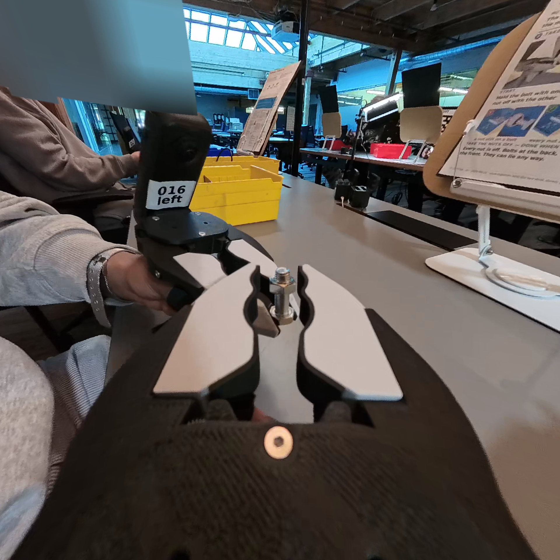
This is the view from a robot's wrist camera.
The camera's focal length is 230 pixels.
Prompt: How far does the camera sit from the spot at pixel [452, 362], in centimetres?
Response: around 24.3 centimeters

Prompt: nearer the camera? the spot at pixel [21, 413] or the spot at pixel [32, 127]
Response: the spot at pixel [21, 413]

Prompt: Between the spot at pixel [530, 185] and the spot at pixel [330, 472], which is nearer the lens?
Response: the spot at pixel [330, 472]

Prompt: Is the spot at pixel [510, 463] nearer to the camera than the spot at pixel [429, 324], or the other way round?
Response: the spot at pixel [510, 463]

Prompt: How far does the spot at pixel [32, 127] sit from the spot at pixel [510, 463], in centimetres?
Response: around 119.9 centimeters

